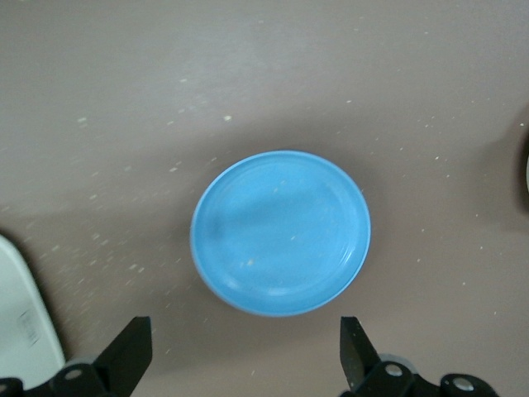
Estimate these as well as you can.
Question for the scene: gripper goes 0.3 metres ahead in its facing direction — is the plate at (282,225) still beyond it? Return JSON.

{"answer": false}

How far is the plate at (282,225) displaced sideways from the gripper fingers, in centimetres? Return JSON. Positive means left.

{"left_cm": -2.7}

